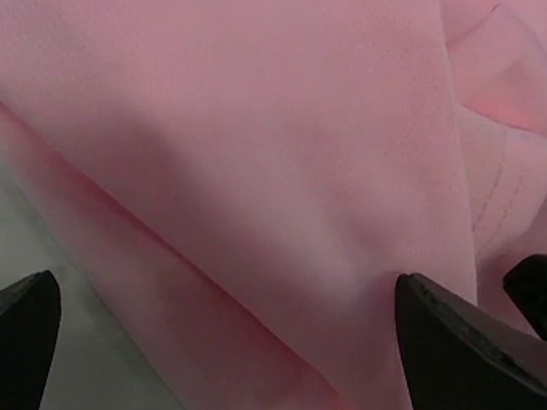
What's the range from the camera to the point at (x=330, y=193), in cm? 15 centimeters
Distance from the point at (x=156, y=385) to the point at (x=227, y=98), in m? 0.08 meters
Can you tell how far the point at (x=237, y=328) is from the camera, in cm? 16 centimeters
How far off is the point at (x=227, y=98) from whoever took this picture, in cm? 14 centimeters
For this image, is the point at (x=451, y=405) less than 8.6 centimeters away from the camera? no
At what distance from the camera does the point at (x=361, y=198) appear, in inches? 6 inches
